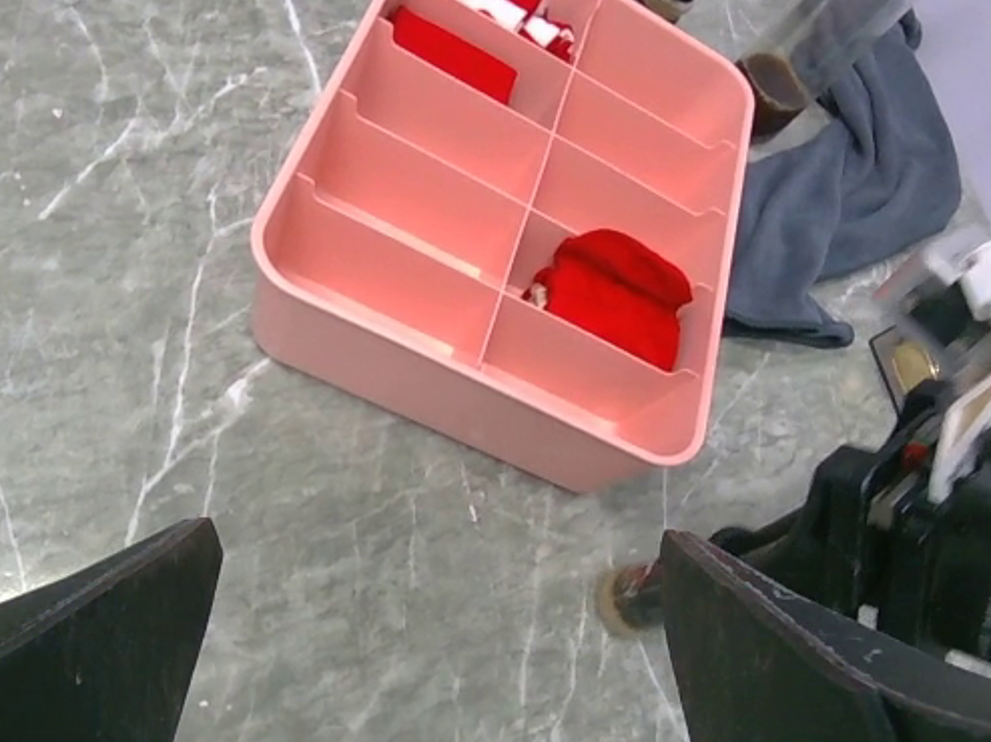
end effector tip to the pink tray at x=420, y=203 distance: 33.0 centimeters
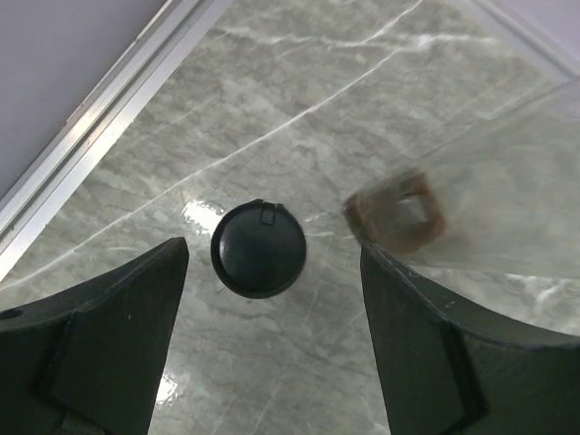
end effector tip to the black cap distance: 1.4 centimeters
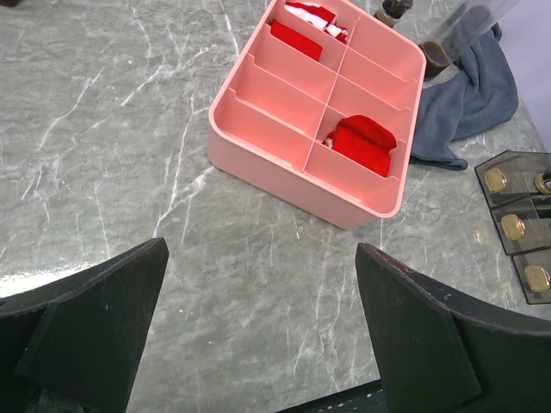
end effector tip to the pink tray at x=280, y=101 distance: 33.2 centimeters
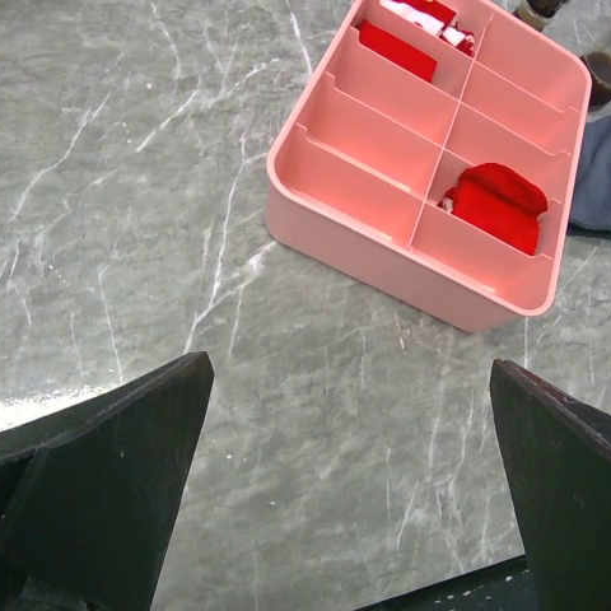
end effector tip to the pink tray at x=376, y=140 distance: 32.8 centimeters
